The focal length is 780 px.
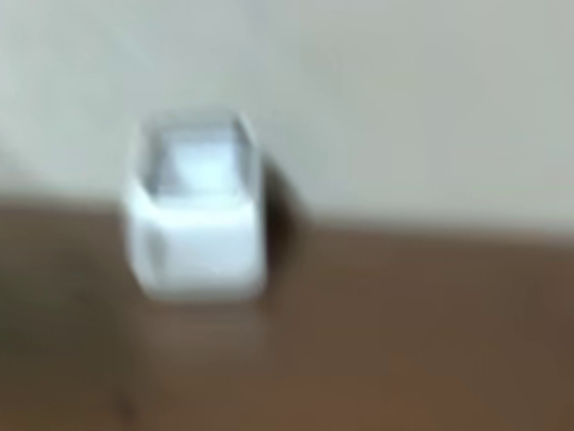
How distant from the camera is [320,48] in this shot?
22.81 inches

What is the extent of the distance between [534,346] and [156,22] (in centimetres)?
37.2

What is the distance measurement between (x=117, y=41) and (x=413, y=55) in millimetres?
231

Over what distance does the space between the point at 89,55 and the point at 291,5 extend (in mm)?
173

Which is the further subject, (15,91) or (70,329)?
(15,91)

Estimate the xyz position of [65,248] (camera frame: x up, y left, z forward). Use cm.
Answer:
(-2.6, 16.0, 59.3)

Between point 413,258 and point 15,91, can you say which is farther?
point 15,91

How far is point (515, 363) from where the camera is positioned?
16.43 inches

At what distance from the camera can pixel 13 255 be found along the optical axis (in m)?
0.59

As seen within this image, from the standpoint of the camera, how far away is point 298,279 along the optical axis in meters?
0.52

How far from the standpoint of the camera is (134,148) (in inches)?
26.00

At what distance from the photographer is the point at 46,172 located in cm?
69.7

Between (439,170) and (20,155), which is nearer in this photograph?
(439,170)

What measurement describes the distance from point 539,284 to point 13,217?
417 mm

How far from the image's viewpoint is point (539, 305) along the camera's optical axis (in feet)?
1.54

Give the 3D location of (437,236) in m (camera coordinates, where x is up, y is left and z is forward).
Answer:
(-0.016, -0.113, 0.570)

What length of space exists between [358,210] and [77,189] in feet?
0.81

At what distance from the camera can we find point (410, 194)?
0.60 metres

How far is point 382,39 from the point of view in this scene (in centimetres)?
56.3

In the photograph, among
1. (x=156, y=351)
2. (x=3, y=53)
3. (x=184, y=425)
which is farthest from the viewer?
(x=3, y=53)

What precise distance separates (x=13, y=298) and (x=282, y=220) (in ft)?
0.66

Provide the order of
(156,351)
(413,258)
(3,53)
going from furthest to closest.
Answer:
(3,53) > (413,258) > (156,351)

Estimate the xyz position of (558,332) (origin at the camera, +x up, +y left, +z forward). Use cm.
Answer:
(-6.9, -16.2, 44.1)
